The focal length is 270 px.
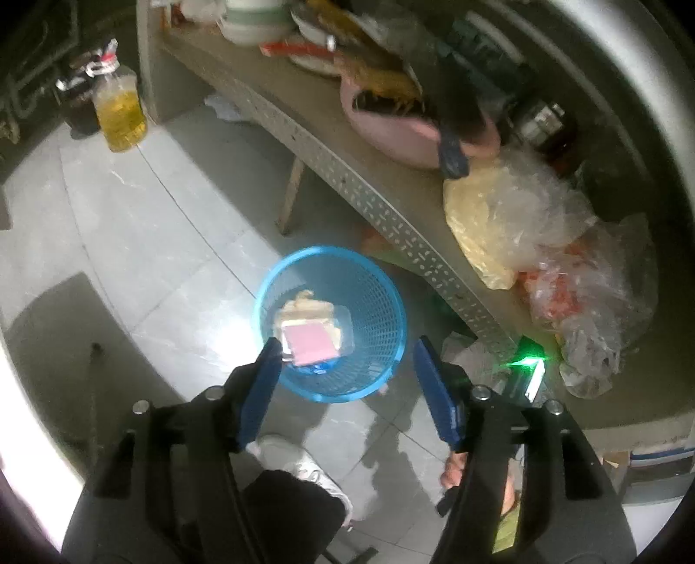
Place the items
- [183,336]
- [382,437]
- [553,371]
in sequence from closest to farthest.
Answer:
1. [553,371]
2. [183,336]
3. [382,437]

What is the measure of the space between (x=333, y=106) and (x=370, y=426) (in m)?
0.678

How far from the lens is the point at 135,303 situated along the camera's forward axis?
0.481 m

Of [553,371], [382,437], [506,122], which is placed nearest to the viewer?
[553,371]

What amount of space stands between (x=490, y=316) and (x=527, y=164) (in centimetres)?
22.4

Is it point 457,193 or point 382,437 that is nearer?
point 457,193

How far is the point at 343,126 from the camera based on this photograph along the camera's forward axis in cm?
35.5

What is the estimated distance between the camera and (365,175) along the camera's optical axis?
334 millimetres

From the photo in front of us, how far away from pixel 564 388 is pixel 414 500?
1.682 feet

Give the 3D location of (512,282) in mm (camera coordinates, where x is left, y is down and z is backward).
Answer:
(-245, 9, -348)

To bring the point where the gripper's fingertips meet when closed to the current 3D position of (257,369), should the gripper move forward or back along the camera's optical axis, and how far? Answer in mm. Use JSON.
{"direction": "back", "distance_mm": 34}

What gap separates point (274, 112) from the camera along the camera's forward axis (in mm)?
341

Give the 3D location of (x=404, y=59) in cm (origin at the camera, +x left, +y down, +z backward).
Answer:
(-7.9, -31.2, -28.4)

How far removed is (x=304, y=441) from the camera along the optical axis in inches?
20.41

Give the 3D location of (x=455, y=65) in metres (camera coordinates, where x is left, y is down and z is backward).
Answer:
(-0.204, -0.406, -0.364)

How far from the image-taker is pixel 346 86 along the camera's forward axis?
0.306 meters

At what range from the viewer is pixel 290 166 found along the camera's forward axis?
0.743 meters

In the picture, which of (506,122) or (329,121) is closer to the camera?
(329,121)

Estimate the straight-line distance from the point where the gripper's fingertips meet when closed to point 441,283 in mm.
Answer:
266

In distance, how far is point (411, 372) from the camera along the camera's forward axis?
0.660 metres

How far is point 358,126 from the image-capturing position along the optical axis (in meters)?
0.335

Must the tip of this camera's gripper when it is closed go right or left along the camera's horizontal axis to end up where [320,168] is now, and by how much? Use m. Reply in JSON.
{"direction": "left", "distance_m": 0.041}

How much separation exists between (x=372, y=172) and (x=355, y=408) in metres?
0.517

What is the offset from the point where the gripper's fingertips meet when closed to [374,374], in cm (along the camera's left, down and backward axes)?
(-4.3, 13.4, -30.5)

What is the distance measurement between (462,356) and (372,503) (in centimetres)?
45.9

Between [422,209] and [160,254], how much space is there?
59.7 centimetres
